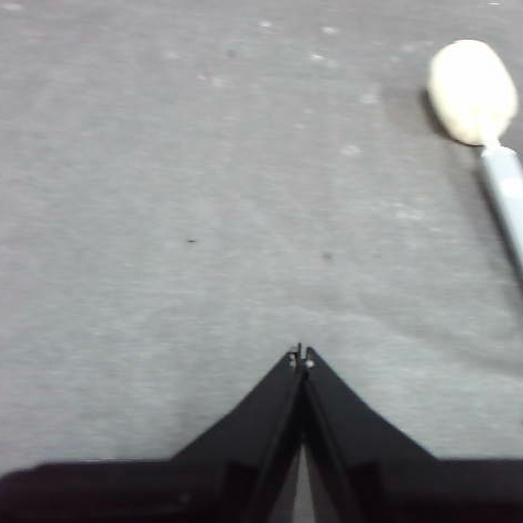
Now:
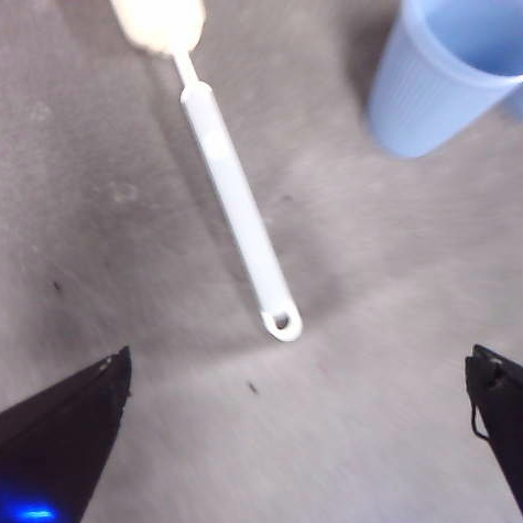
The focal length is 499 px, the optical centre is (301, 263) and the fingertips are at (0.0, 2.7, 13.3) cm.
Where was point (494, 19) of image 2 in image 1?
out of view
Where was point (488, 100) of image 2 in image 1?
out of view
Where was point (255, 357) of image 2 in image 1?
out of view
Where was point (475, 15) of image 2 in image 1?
out of view
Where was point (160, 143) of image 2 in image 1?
[449, 192]
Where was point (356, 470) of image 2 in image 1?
out of view
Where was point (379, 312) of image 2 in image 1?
out of view
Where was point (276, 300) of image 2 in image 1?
out of view
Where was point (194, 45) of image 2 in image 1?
[500, 132]
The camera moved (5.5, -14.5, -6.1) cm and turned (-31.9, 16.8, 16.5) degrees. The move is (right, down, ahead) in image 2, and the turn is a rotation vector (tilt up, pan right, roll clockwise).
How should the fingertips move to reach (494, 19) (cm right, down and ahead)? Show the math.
In image 1: out of view, so can't triangulate
Depth ~ 28.6 cm
Right of the camera = (x - centre x) * depth / focal length = (494 - 301) * 28.6 / 499 = 11.1 cm
Down from the camera = (y - centre y) * depth / focal length = (19 - 263) * 28.6 / 499 = -14.0 cm
Offset = (right, down, depth) - fingertips = (11.1, -14.0, 28.6) - (0.0, 2.7, 13.3) = (11.1, -16.7, 15.3) cm
Between the fingers? no
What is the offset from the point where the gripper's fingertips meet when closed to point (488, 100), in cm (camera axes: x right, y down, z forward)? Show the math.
In image 1: out of view, so can't triangulate
Depth ~ 26.5 cm
Right of the camera = (x - centre x) * depth / focal length = (488 - 301) * 26.5 / 499 = 9.9 cm
Down from the camera = (y - centre y) * depth / focal length = (100 - 263) * 26.5 / 499 = -8.7 cm
Offset = (right, down, depth) - fingertips = (9.9, -8.7, 26.5) - (0.0, 2.7, 13.3) = (9.9, -11.4, 13.2) cm
Between the fingers? no
